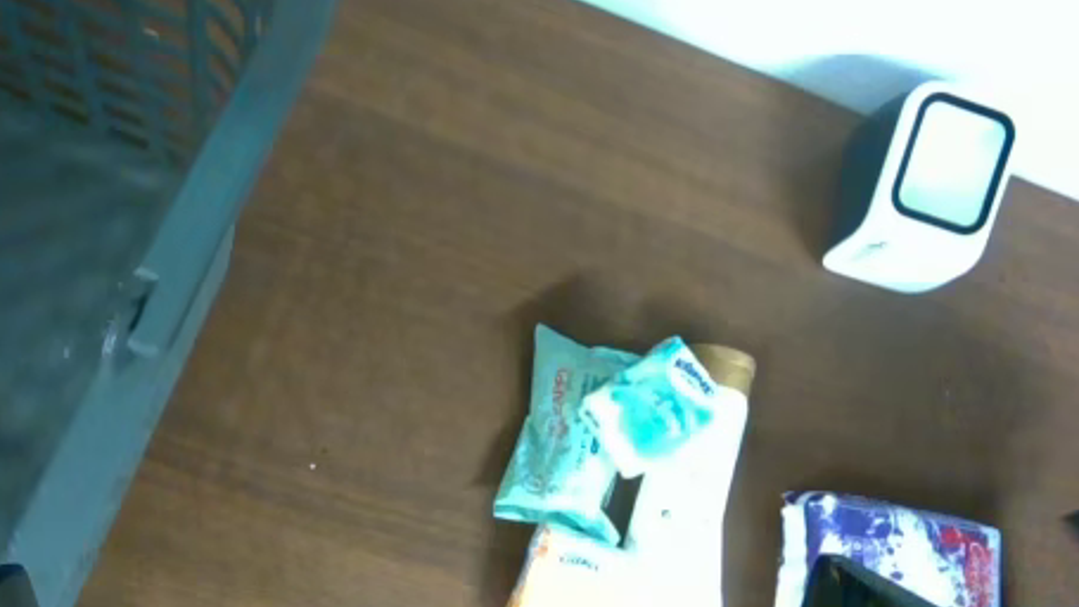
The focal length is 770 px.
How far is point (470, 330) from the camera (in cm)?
50.9
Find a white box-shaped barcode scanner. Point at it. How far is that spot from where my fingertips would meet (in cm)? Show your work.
Where the fingertips would meet: pixel (418, 603), depth: about 9.5 cm
White box-shaped barcode scanner: pixel (928, 152), depth: about 51.1 cm
Forward = object depth - fingertip depth = 51.1 - 9.5 = 41.6 cm
Right of the fingertips: about 33.7 cm
Down from the fingertips: about -15.3 cm
Total distance = sqrt(forward^2 + right^2 + down^2) = sqrt(41.6^2 + 33.7^2 + (-15.3)^2) = 55.7 cm
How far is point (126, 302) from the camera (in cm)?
19.4
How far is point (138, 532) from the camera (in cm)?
44.5
